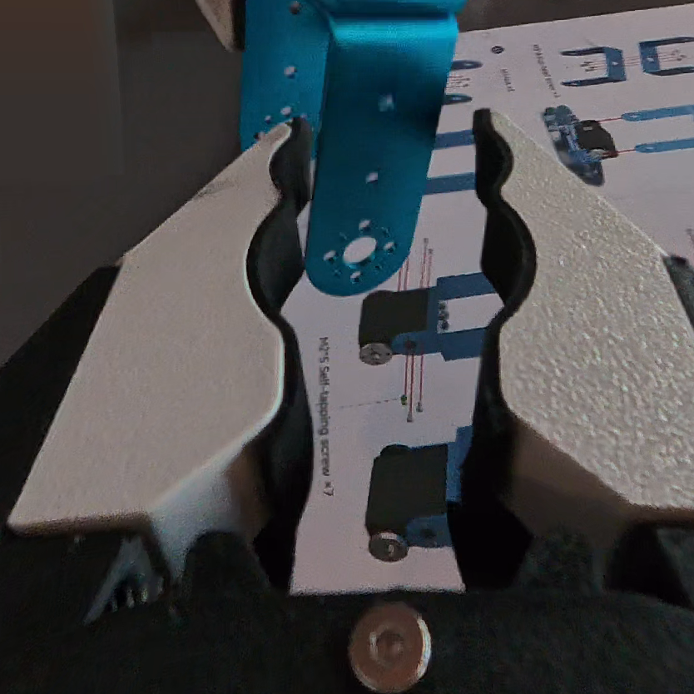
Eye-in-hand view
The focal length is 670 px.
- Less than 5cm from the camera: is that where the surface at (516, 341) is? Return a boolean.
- False
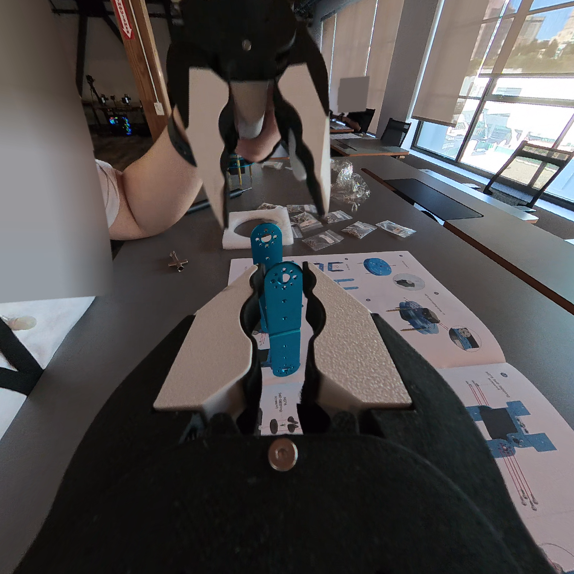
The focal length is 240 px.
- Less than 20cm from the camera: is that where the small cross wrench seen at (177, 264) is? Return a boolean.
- False
